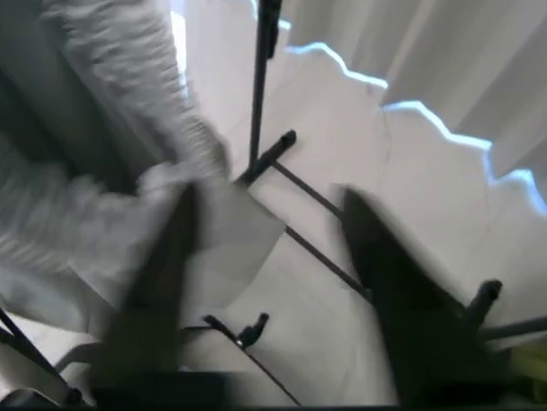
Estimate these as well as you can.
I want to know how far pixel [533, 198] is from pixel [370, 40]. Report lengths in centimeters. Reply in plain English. ~71cm
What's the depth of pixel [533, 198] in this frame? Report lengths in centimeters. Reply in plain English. That's 120cm.
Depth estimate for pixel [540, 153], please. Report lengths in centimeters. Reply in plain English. 112cm or so.
